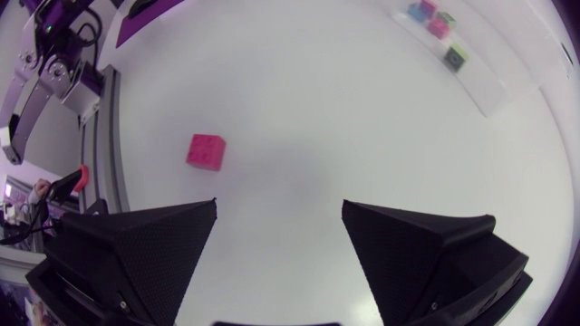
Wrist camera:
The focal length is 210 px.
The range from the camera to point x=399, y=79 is 212 mm.
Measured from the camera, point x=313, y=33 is 254 mm away.
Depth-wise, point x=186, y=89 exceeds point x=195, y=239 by 171 mm.
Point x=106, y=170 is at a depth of 191 mm.
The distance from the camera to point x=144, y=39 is 334 mm.
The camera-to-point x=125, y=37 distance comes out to 365 mm.
